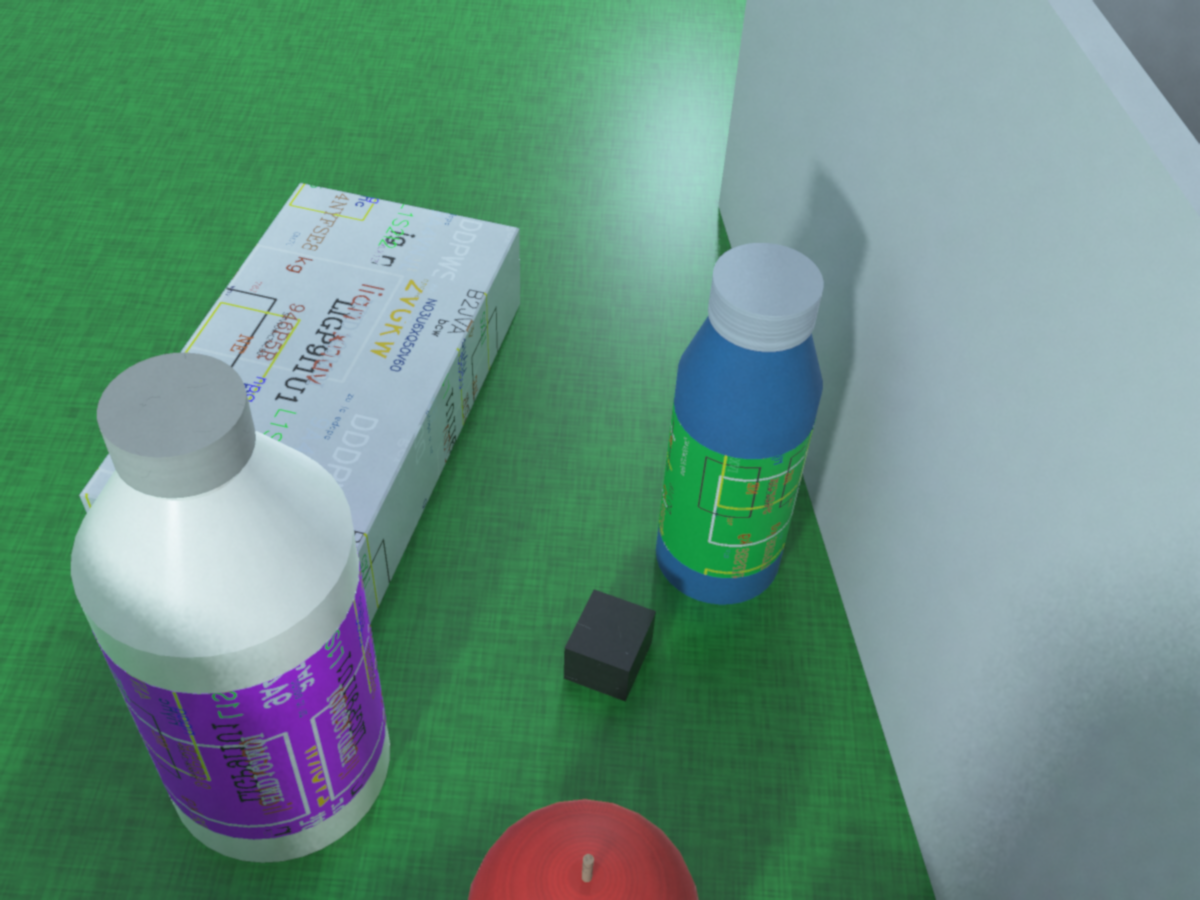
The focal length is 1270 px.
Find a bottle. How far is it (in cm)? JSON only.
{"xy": [232, 614], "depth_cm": 27.8}
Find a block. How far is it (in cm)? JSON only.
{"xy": [609, 645], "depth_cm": 39.0}
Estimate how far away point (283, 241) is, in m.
0.476
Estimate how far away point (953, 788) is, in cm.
34.1
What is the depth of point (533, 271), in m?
0.531
